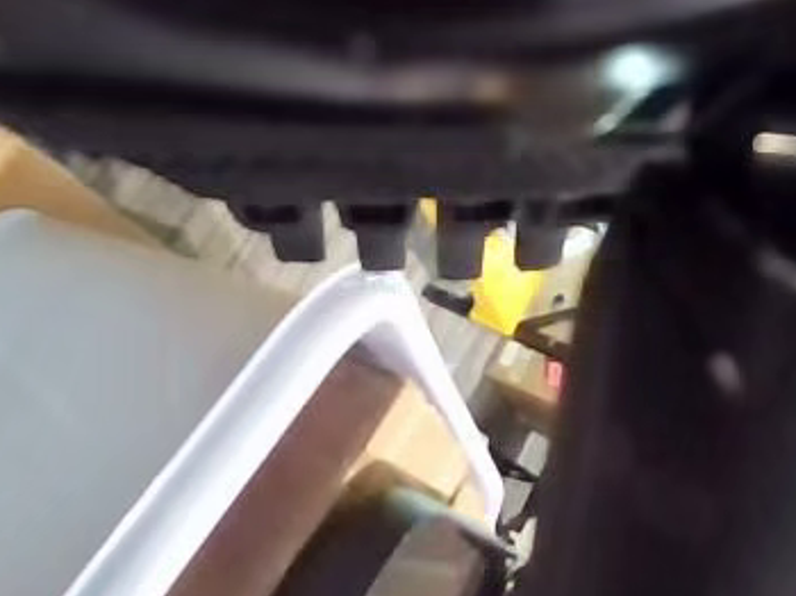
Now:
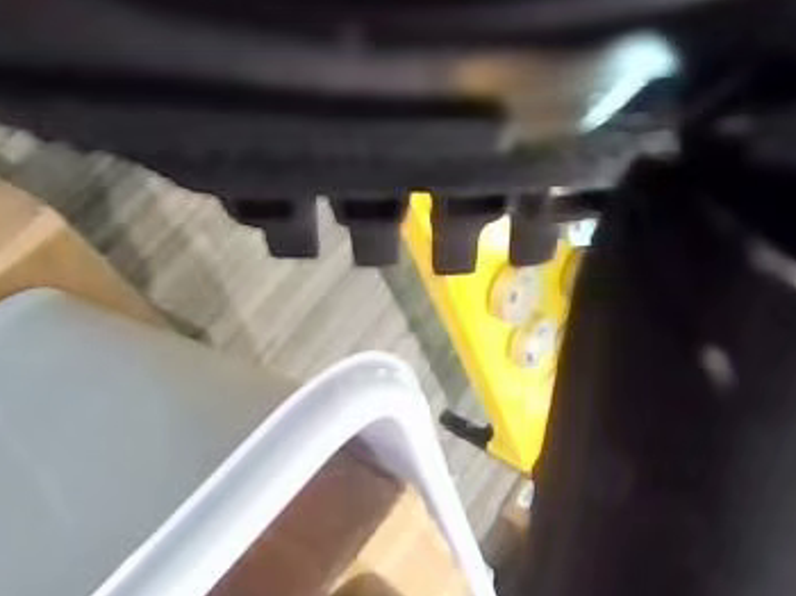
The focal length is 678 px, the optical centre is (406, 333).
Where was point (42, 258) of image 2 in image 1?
[6, 177]
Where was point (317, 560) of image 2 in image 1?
[330, 457]
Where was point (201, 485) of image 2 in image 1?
[213, 402]
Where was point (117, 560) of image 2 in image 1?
[144, 477]
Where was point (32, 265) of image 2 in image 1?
out of view
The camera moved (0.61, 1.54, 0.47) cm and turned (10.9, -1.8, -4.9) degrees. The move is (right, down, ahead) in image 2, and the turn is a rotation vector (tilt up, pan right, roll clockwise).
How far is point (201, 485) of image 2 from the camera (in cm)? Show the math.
Same point in image 1: (213, 402)
Lens distortion: small
Without the rotation = (213, 402) rotated by (-10.9, 1.8, 4.9) degrees = (218, 519)
Parallax in y = 519 - 485 = 34 px
Pixels from centre = 519 - 333 = 186 px
Depth = (focal length × move down - pixels from centre × move ahead) / parallax = (678 × 1.54 - 186 × 0.47) / 34 = (1044.12 - 87.42) / 34 = 956.7 / 34 = 28.1 cm
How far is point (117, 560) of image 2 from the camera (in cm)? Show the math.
Same point in image 1: (144, 477)
Lens distortion: small
Without the rotation = (144, 477) rotated by (-10.9, 1.8, 4.9) degrees = (136, 593)
Parallax in y = 593 - 560 = 33 px
Pixels from centre = 593 - 333 = 260 px
Depth = (focal length × move down - pixels from centre × move ahead) / parallax = (678 × 1.54 - 260 × 0.47) / 33 = (1044.12 - 122.2) / 33 = 921.92 / 33 = 27.9 cm
